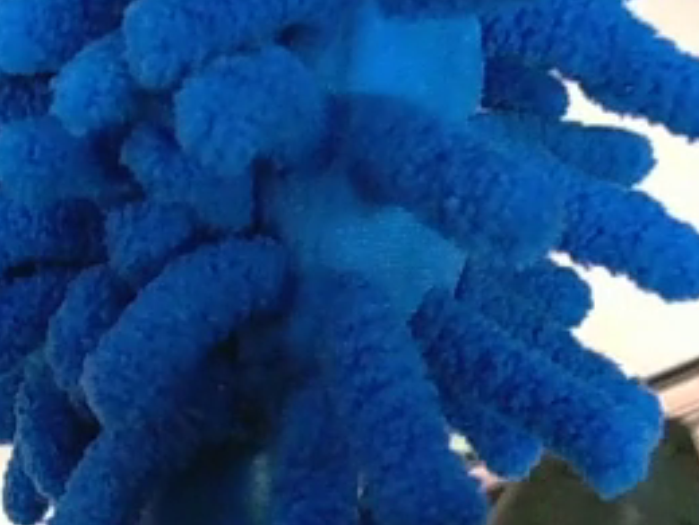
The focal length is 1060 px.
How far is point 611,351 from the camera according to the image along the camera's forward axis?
431mm

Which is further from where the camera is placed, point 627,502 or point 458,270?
point 627,502

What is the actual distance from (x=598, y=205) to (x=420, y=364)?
2.7 centimetres

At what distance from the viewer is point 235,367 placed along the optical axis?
93 mm

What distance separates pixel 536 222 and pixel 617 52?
0.03 meters

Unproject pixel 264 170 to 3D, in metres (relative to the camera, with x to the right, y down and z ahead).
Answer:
(-0.007, -0.008, 0.092)

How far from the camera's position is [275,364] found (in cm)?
9.2

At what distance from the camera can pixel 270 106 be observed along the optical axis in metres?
0.09

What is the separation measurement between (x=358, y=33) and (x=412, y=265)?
0.02m

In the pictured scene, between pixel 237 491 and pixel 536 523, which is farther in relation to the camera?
pixel 536 523

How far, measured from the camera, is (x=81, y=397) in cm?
9.8

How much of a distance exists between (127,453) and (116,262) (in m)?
0.02

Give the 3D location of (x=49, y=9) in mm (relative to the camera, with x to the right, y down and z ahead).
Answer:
(-26, -22, 92)

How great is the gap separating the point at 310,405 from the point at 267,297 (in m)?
0.01

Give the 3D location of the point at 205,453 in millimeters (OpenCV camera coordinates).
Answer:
(-13, 17, 94)

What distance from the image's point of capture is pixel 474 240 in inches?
3.35

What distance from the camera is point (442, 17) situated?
0.09 m

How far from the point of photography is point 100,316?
0.314 feet

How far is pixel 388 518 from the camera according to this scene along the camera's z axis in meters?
0.08
